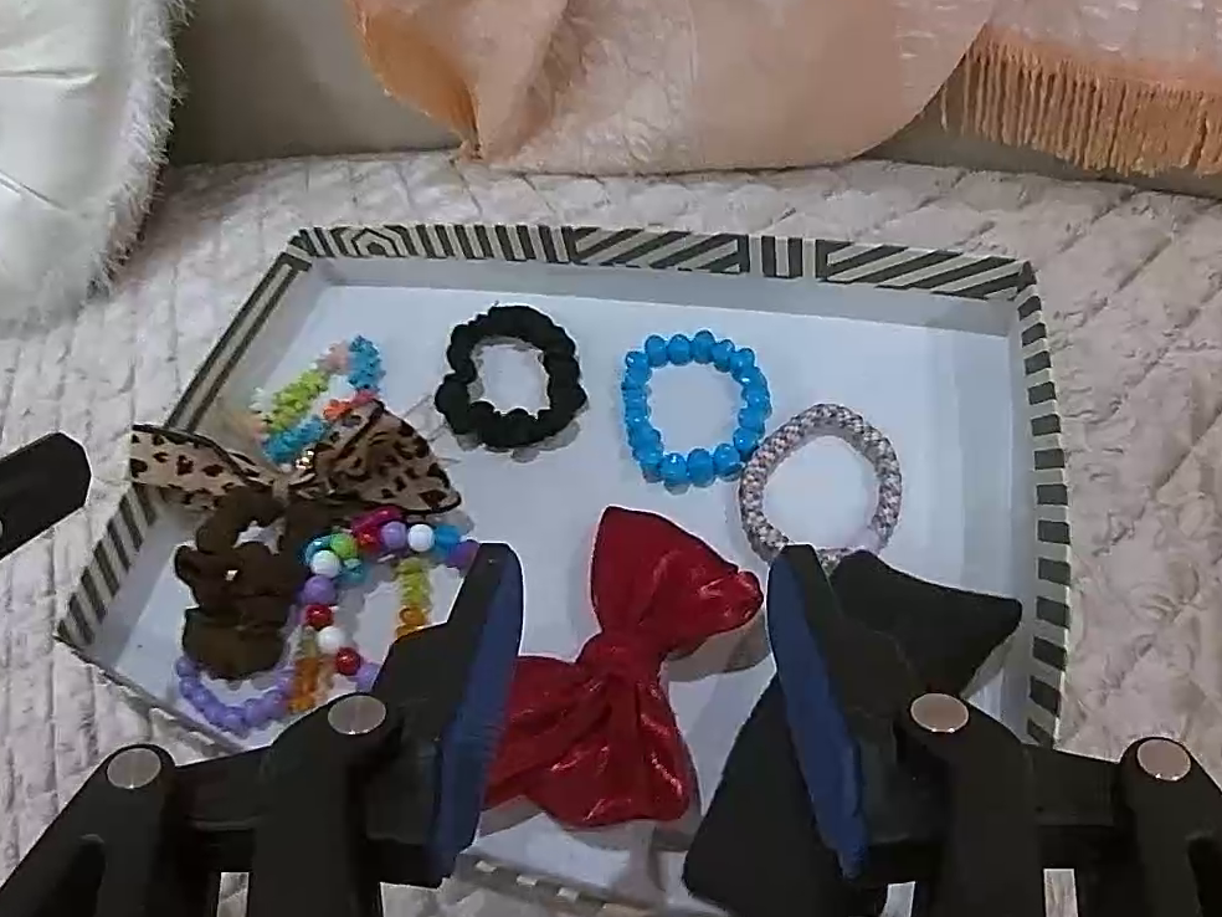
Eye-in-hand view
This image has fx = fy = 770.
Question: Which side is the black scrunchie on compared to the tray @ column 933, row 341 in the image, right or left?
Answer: left

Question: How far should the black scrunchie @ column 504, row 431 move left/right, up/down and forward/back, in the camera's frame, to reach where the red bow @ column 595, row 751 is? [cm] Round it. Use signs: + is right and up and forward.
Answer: (4, -8, -10)

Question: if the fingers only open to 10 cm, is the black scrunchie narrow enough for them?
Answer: yes

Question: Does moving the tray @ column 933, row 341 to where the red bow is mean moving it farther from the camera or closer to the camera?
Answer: closer

